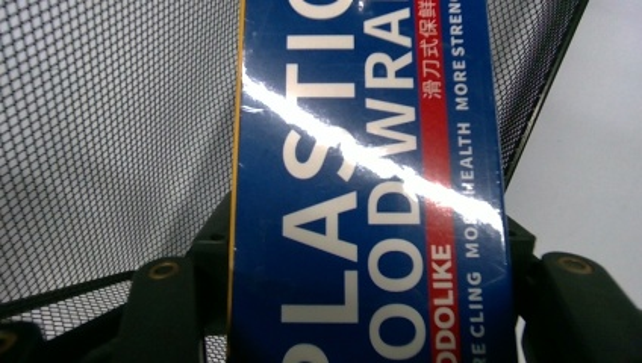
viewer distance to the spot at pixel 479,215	6.9 centimeters.
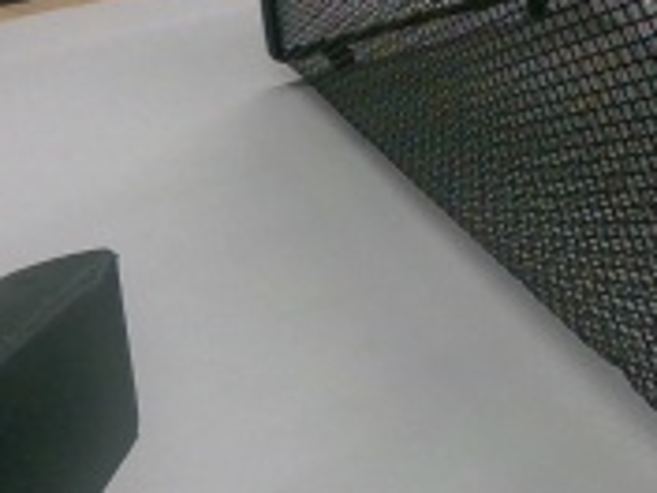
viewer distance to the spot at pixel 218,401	21.8 centimeters.
